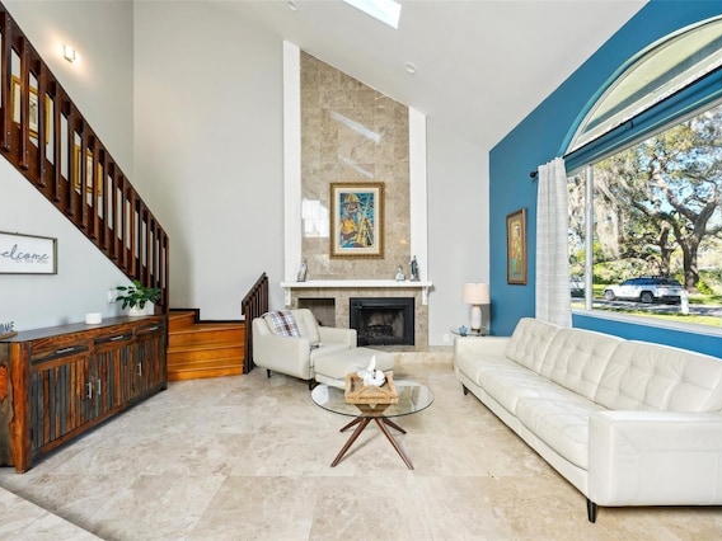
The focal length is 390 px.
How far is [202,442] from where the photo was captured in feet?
9.36

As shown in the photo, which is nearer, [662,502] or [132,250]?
[662,502]

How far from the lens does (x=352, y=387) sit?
9.20 feet

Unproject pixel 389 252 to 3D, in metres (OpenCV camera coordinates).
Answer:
(0.43, -0.28, 5.93)

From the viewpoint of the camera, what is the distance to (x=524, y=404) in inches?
105

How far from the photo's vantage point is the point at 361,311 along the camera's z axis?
593cm

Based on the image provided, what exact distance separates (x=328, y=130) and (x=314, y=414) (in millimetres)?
4244

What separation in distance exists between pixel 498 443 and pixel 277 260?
13.5 feet

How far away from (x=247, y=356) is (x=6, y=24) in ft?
12.3

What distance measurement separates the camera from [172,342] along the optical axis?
16.0 ft

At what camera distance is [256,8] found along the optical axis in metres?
5.41

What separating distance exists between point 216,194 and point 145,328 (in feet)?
9.27

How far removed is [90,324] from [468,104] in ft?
15.6

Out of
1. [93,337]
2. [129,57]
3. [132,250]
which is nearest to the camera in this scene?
[93,337]

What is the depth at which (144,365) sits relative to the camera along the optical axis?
3722 millimetres

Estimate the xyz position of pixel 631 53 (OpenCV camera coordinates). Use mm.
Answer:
(1961, -1575, 2872)

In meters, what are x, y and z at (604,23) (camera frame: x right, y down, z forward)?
(1.82, -1.85, 2.96)

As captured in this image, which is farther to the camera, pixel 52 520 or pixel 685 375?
pixel 685 375

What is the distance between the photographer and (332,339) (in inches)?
194

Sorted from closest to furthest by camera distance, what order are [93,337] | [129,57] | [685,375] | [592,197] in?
[685,375] < [93,337] < [592,197] < [129,57]

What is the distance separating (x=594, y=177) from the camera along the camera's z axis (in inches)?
142

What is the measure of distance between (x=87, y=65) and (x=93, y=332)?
3952 millimetres

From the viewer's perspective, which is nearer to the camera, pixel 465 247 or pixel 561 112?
pixel 561 112
